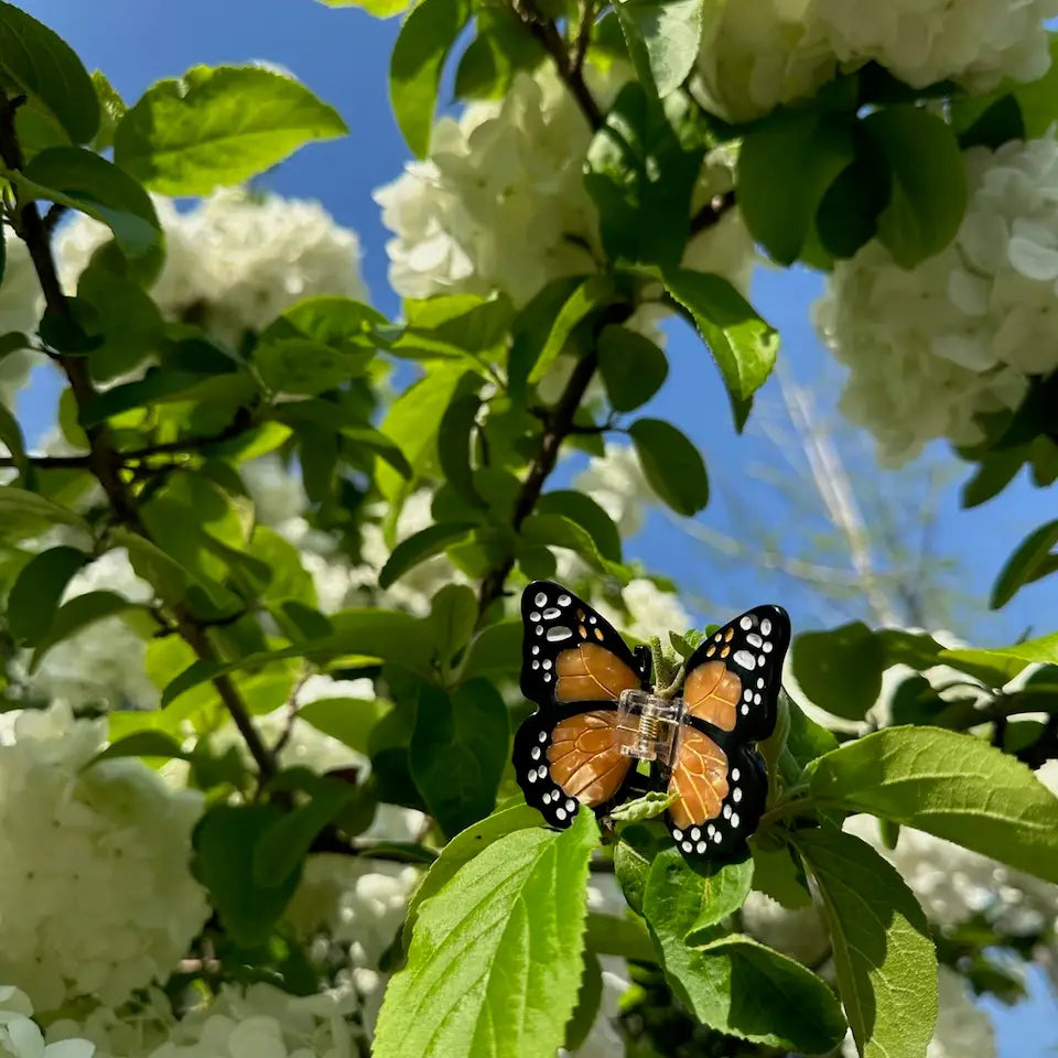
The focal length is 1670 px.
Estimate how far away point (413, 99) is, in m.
0.489
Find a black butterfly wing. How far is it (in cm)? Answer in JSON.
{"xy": [727, 735], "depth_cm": 28.6}
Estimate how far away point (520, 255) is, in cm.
51.5
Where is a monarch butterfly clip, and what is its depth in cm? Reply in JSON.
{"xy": [646, 722], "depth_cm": 29.9}
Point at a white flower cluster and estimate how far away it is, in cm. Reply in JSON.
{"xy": [520, 200], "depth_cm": 51.4}
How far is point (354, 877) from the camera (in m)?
0.565
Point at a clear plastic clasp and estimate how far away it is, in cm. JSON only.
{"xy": [649, 725], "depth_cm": 29.8}
